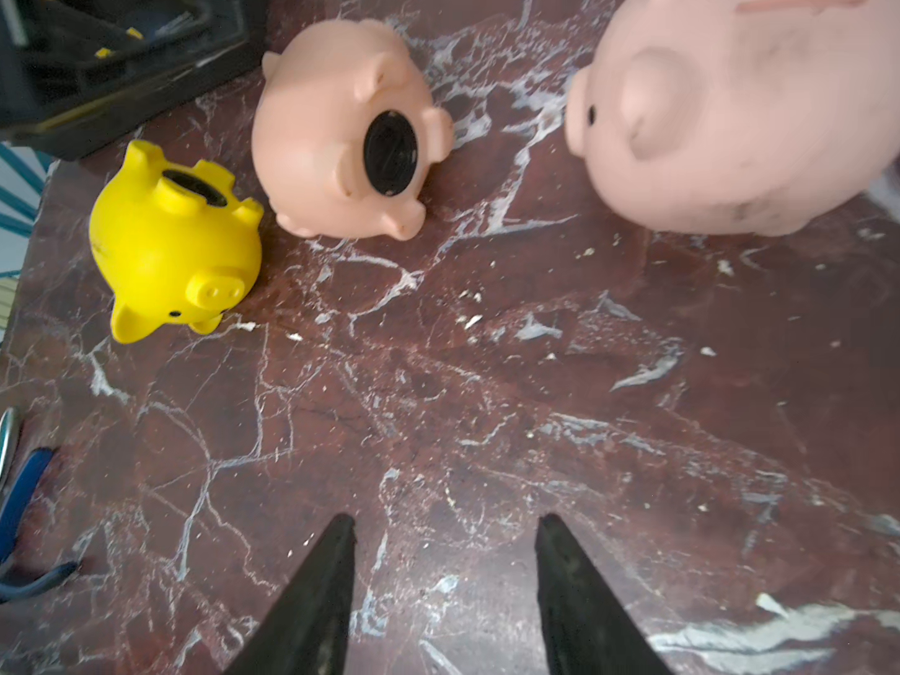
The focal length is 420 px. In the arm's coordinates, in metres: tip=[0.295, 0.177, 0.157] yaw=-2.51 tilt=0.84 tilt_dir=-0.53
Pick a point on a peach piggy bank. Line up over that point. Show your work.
Peach piggy bank: pixel (752, 95)
Where the gripper would land: (555, 478)
Offset right in the picture: about 0.087 m
Offset up in the picture: about 0.117 m
Picture right, in the arm's axes = (cos(yaw), sin(yaw)) = (cos(-2.51), sin(-2.51)) = (-0.807, -0.590)
Picture up, in the arm's axes = (-sin(yaw), cos(yaw)) = (0.590, -0.807)
Move = offset right * picture right + offset up * picture up = 0.087 * (-0.807, -0.590) + 0.117 * (0.590, -0.807) = (-0.001, -0.146) m
New position = tip + move = (0.295, 0.177) + (-0.001, -0.146) = (0.294, 0.031) m
Length of the move = sqrt((-0.001)^2 + (-0.146)^2) = 0.146 m
Lined up before the move (within 0.02 m)? 0.146 >= 0.02, so no
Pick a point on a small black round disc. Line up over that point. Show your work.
Small black round disc: pixel (392, 146)
Where the gripper would land: (555, 478)
Offset right in the picture: about -0.067 m
Offset up in the picture: about 0.166 m
Picture right, in the arm's axes = (cos(yaw), sin(yaw)) = (cos(-2.51), sin(-2.51)) = (-0.807, -0.590)
Picture up, in the arm's axes = (-sin(yaw), cos(yaw)) = (0.590, -0.807)
Move = offset right * picture right + offset up * picture up = -0.067 * (-0.807, -0.590) + 0.166 * (0.590, -0.807) = (0.152, -0.094) m
New position = tip + move = (0.295, 0.177) + (0.152, -0.094) = (0.447, 0.083) m
Length of the move = sqrt(0.152^2 + (-0.094)^2) = 0.179 m
Lined up before the move (within 0.02 m)? 0.179 >= 0.02, so no
